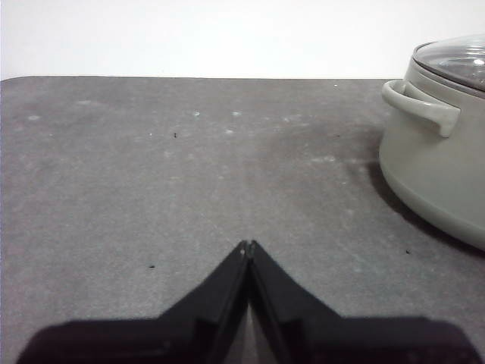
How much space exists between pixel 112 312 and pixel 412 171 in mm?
271

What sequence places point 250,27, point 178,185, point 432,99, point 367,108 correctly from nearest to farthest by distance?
point 432,99 < point 178,185 < point 367,108 < point 250,27

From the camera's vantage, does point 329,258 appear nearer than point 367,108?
Yes

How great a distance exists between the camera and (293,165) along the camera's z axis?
1.385 feet

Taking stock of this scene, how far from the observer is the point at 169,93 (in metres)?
0.633

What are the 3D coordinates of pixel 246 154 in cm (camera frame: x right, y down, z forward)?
(-0.2, -3.6, 44.1)

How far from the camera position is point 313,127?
1.703ft

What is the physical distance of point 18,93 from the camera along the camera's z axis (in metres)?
0.605

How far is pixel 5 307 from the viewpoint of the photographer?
0.788ft

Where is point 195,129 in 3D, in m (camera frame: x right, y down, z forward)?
(-0.077, -0.076, 0.498)

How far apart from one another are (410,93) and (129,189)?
0.943ft

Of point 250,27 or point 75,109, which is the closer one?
point 75,109

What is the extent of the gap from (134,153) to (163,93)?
23.6 cm

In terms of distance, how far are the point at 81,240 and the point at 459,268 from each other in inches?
12.63

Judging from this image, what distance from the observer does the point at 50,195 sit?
1.148 ft

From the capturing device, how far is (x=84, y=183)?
1.216ft

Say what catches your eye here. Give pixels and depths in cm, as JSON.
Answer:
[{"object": "pot", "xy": [436, 168], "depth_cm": 28.7}]

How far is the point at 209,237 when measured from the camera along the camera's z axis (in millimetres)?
308
